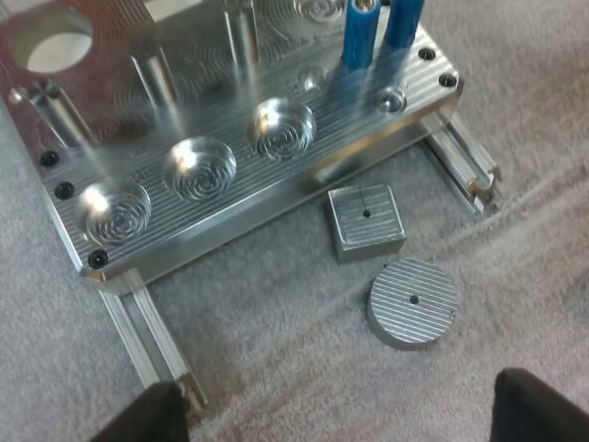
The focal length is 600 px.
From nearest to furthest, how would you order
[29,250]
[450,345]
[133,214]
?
[133,214] → [450,345] → [29,250]

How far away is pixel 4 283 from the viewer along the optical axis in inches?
14.81

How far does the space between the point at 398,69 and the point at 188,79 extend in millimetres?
125

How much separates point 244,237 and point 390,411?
0.450 ft

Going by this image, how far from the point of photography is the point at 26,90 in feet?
1.185

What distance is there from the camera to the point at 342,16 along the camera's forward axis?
1.240 ft

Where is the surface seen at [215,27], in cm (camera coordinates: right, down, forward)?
(-4.8, -11.8, 37.6)

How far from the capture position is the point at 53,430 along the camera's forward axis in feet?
1.125

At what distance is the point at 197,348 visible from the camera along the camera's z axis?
0.359m

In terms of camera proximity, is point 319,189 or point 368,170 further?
point 368,170

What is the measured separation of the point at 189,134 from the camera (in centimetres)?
34.8

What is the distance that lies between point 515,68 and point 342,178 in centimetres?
16.3

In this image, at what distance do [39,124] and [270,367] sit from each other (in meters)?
0.191

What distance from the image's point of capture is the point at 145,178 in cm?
33.8

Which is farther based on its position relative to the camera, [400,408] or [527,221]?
[527,221]

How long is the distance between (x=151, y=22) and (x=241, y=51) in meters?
0.066

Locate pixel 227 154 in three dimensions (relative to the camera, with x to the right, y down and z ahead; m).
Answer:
(-0.038, -0.038, 0.344)

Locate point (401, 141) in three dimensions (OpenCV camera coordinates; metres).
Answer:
(0.066, -0.049, 0.371)

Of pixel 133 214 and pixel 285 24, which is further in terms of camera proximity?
pixel 285 24

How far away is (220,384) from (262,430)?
35 mm

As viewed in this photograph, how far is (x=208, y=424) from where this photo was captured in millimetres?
341

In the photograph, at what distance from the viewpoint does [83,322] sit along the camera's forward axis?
0.366 m

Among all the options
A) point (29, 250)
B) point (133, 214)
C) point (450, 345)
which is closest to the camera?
point (133, 214)
